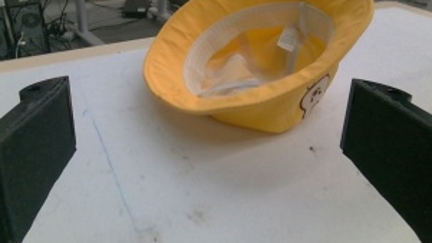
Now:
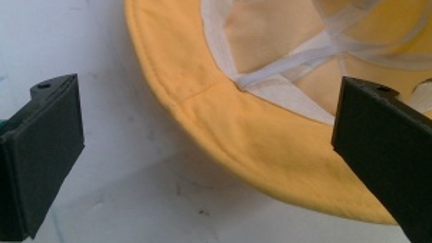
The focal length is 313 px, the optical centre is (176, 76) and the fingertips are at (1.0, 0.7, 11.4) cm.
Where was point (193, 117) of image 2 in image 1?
[171, 99]
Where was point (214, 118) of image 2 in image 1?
[182, 100]
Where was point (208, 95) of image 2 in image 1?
[181, 96]
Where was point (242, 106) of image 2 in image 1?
[198, 99]
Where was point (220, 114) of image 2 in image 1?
[185, 99]
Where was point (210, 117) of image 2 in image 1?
[180, 100]
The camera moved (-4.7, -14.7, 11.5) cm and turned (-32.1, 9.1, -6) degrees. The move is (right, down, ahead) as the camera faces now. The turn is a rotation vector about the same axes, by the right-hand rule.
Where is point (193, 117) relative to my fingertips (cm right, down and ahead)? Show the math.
In image 1: (171, 99)
Lens distortion: small
With the camera's turn undone = (171, 99) rotated by (32.1, -9.1, 6) degrees = (123, -95)
Shift in y = -95 − 117 = -212 px
Pixels from centre = -95 − 76 = -171 px
Depth = (focal length × move down − pixels from centre × move ahead) ÷ shift = (313 × (-14.7) − (-171) × 11.5) ÷ (-212) = (-4601.1 − (-1966.5)) ÷ (-212) = -2634.6 ÷ (-212) = 12.4 cm
Right of the camera = (x − centre x) × depth ÷ focal length = (193 − 176) × 12.4 ÷ 313 = 0.7 cm
Down from the camera = (y − centre y) × depth ÷ focal length = (117 − 76) × 12.4 ÷ 313 = 1.6 cm
From the fingertips = (right, down, depth) − fingertips = (0.7, 1.6, 12.4) − (1.0, 0.7, 11.4) = (-0.3, 0.9, 1.0) cm
Is that point where the fingertips would close? maybe
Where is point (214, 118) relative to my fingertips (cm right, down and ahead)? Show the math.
In image 1: (182, 100)
Lens distortion: small
With the camera's turn undone = (182, 100) rotated by (32.1, -9.1, 6) degrees = (136, -92)
Shift in y = -92 − 118 = -210 px
Pixels from centre = -92 − 76 = -168 px
Depth = (focal length × move down − pixels from centre × move ahead) ÷ shift = (313 × (-14.7) − (-168) × 11.5) ÷ (-210) = (-4601.1 − (-1932)) ÷ (-210) = -2669.1 ÷ (-210) = 12.7 cm
Right of the camera = (x − centre x) × depth ÷ focal length = (214 − 176) × 12.7 ÷ 313 = 1.5 cm
Down from the camera = (y − centre y) × depth ÷ focal length = (118 − 76) × 12.7 ÷ 313 = 1.7 cm
From the fingertips = (right, down, depth) − fingertips = (1.5, 1.7, 12.7) − (1.0, 0.7, 11.4) = (0.5, 1.0, 1.3) cm
Is that point where the fingertips would close? maybe
